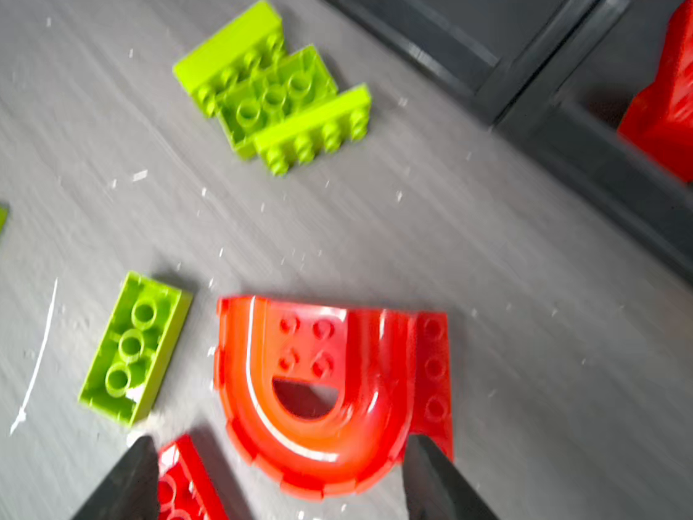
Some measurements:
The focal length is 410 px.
Picture-wise, does getting the green brick at <134, 348> to the red brick at <195, 517> require moving it down or up?
1: up
2: down
Answer: 2
Determine whether the gripper fingers lie to the left or right of the green brick at <134, 348> in image coordinates.
1: right
2: left
Answer: 1
Pick left or right: which side of the red brick at <195, 517> is the hand on in the photo?
1: left
2: right
Answer: 2
Would a 100 mm advance along the gripper axis leave the fingertips short of the level of the red brick at <195, 517>?
1: Yes
2: No
Answer: 2
